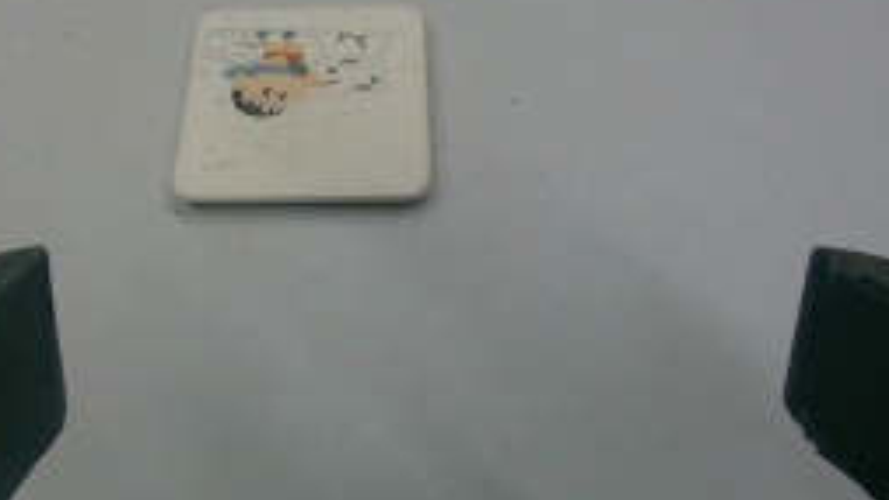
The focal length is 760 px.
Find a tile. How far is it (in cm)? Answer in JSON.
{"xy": [302, 106], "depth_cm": 18.0}
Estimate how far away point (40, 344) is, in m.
0.086
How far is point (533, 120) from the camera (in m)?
0.182
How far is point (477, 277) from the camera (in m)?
0.162
